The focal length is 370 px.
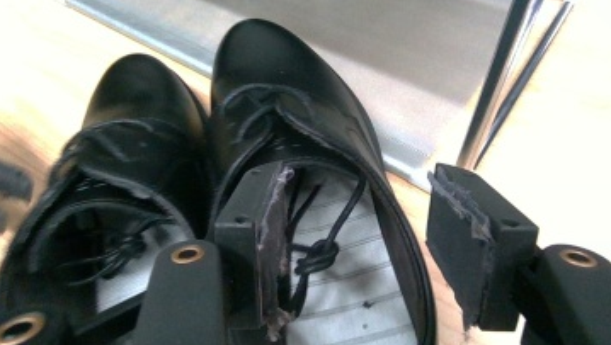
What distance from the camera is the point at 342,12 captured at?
358 millimetres

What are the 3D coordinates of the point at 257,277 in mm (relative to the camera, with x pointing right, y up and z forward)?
(-10, -22, 77)

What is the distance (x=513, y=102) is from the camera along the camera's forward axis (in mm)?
273

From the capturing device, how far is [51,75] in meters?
0.355

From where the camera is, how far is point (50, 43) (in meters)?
0.384

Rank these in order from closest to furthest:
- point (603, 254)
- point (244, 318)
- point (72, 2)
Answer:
point (244, 318), point (603, 254), point (72, 2)

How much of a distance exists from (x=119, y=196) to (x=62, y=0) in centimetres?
36.8

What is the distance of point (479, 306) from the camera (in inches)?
3.01

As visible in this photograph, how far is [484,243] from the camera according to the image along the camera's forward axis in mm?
74

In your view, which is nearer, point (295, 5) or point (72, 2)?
point (295, 5)

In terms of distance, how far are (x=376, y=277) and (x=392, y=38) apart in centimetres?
22.6

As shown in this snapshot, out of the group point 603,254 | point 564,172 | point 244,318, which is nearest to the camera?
point 244,318

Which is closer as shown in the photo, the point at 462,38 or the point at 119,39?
the point at 462,38

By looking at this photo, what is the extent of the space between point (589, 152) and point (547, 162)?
1.25 inches

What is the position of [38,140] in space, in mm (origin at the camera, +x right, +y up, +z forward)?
(-219, 26, 311)

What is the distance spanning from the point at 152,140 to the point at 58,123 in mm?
176

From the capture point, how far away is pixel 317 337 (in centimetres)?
18.4

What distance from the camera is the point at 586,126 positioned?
0.259 metres

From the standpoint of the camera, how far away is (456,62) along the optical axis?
304 mm

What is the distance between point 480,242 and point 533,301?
1.5cm

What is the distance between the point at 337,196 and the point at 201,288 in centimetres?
17.6

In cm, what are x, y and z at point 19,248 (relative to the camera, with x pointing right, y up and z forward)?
(-12.4, -3.3, 16.4)

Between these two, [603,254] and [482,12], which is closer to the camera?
[603,254]
